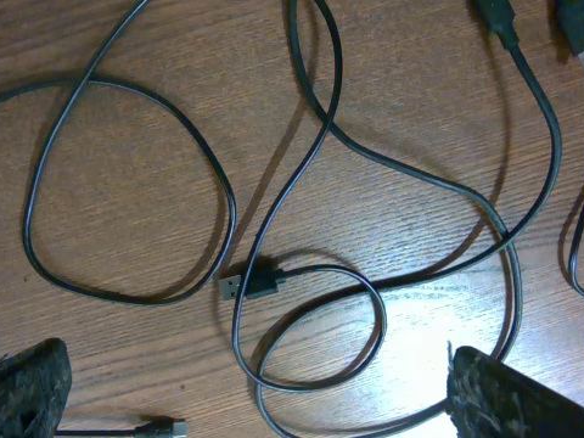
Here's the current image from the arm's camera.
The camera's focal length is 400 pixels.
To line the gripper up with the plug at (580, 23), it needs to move 153 millimeters right.
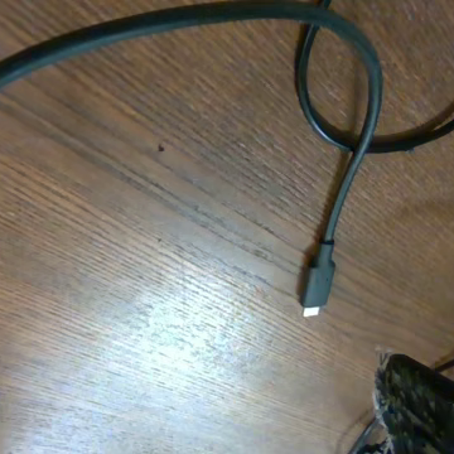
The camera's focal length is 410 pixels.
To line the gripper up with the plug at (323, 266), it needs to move 57 millimeters right.
